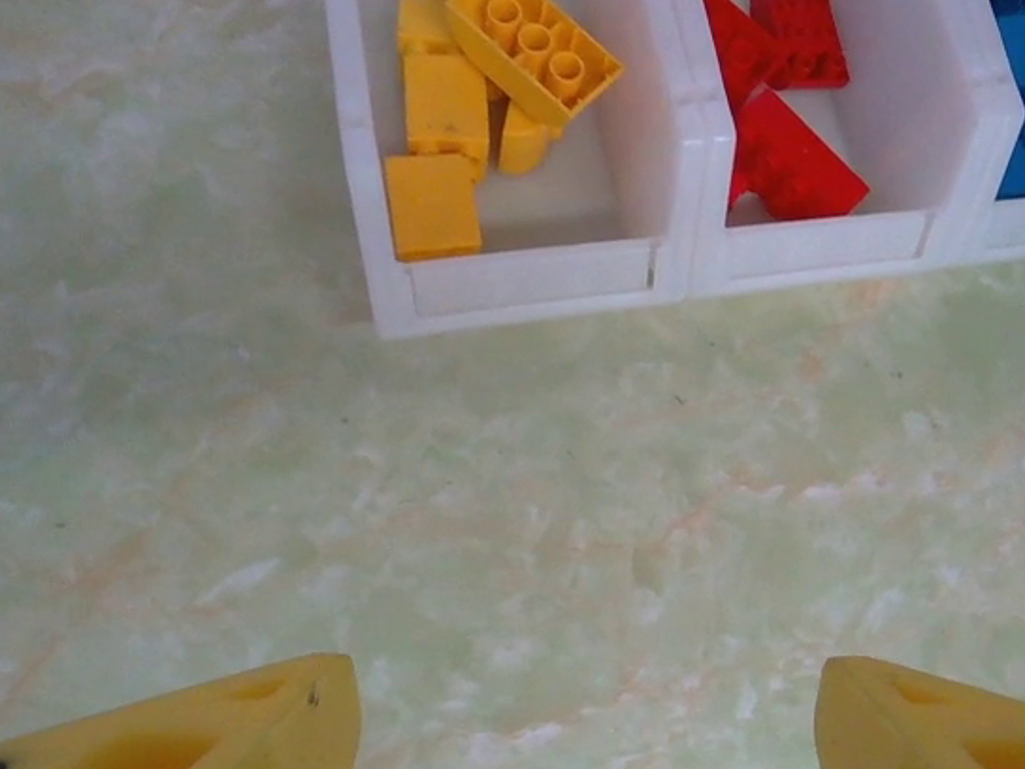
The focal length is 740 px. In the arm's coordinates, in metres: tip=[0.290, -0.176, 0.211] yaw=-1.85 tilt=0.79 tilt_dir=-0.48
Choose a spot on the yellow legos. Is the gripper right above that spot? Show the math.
Yellow legos: pixel (470, 97)
Going straight down, the gripper lands at: (488, 624)
Offset right in the image ≈ -0.019 m
Offset up in the image ≈ 0.201 m
Image right, in the arm's axes = (cos(yaw), sin(yaw)) = (cos(-1.85), sin(-1.85)) = (-0.276, -0.961)
Image up, in the arm's axes = (-sin(yaw), cos(yaw)) = (0.961, -0.276)
Move = offset right × image right + offset up × image up = -0.019 × (-0.276, -0.961) + 0.201 × (0.961, -0.276) = (0.198, -0.037) m
New position = tip + move = (0.290, -0.176) + (0.198, -0.037) = (0.488, -0.213) m
Distance to move = √(0.198² + (-0.037)²) = 0.201 m
Lined up (within 0.02 m)? 0.201 ≥ 0.02, so no
